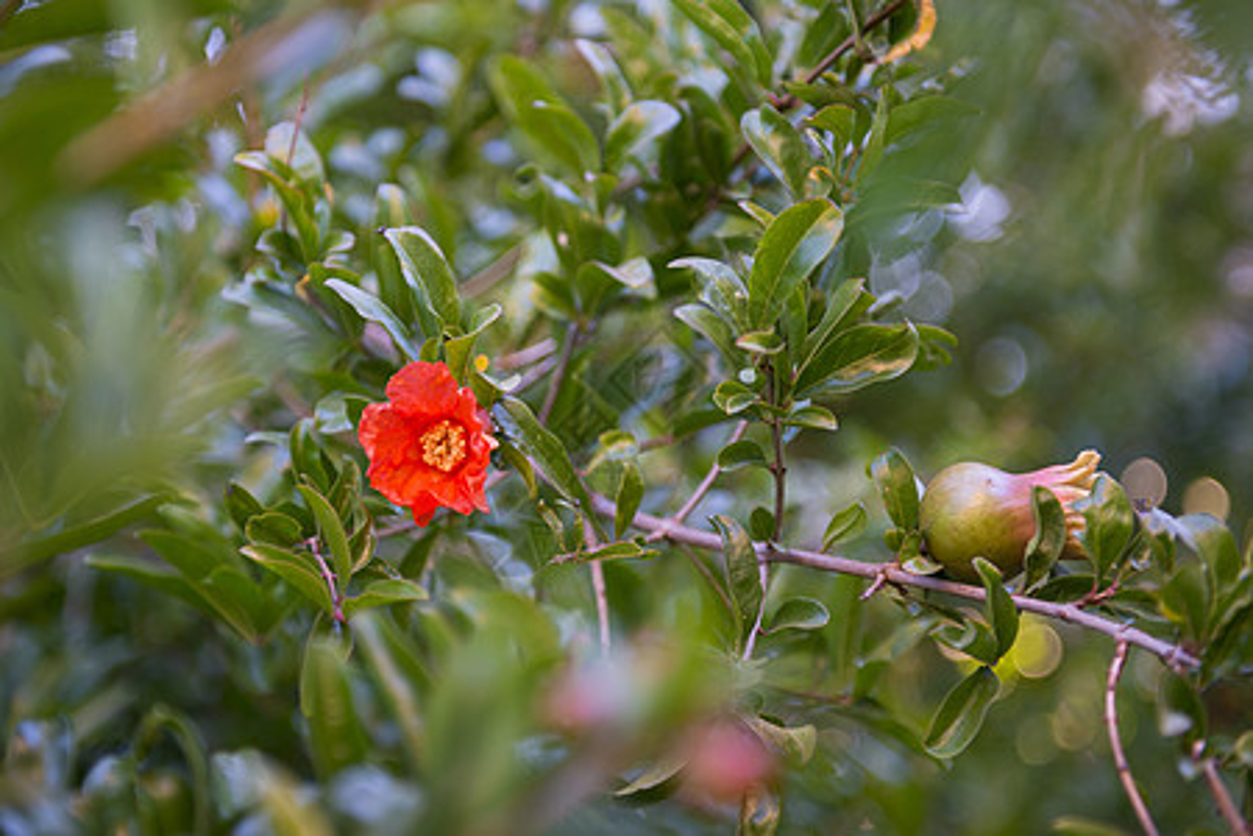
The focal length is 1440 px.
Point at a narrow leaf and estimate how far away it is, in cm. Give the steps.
Position in the image: (742, 572)
Opposite edges: (728, 516), (747, 636)
Size in the image = √((747 - 728)² + (636 - 516)²) = 121 px
True size ≈ 4.1 cm
Depth = focal length · true size / size in the image = 1440 · 4.1 / 121 = 48.8 cm
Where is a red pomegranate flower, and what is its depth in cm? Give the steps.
Position in the image: (427, 444)
Opposite edges: (410, 363), (444, 505)
Size in the image = √((444 - 410)² + (505 - 363)²) = 146 px
True size ≈ 5.2 cm
Depth = focal length · true size / size in the image = 1440 · 5.2 / 146 = 51.3 cm
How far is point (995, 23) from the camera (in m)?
0.527
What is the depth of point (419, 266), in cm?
49.1
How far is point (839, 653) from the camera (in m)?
0.596
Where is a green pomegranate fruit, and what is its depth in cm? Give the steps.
Position in the image: (998, 514)
Opposite edges: (923, 536), (1095, 477)
Size in the image = √((1095 - 923)² + (536 - 477)²) = 182 px
True size ≈ 6.2 cm
Depth = focal length · true size / size in the image = 1440 · 6.2 / 182 = 49.1 cm
